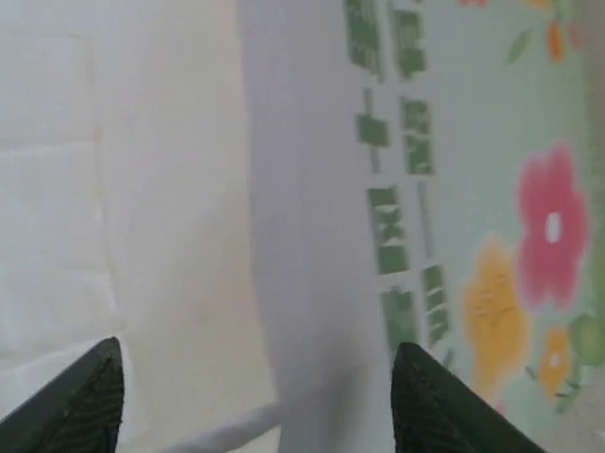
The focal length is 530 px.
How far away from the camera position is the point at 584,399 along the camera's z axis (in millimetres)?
348

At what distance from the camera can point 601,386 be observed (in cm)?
34.7

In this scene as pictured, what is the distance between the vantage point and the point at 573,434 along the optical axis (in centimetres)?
34.8

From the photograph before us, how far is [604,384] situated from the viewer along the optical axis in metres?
0.346

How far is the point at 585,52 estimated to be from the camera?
35.4cm
